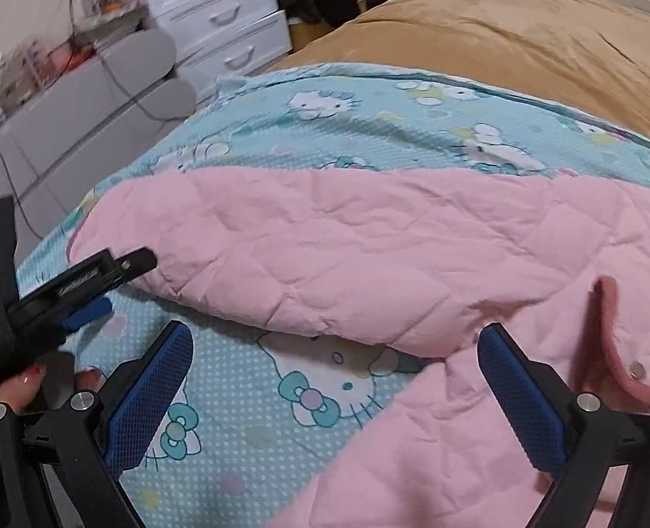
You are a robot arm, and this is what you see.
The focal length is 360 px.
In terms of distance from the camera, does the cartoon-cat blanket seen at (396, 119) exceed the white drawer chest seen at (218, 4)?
Nope.
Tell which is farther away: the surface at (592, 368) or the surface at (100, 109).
The more distant is the surface at (100, 109).
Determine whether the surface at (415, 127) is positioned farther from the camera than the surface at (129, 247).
Yep.
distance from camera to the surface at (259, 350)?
Its depth is about 0.268 metres.
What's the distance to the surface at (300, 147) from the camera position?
About 0.400 metres.
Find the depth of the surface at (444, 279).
Its depth is about 0.221 metres.
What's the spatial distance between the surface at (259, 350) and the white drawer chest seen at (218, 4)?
1.290 metres
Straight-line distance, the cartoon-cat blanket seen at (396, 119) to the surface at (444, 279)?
Roughly 0.262 metres.
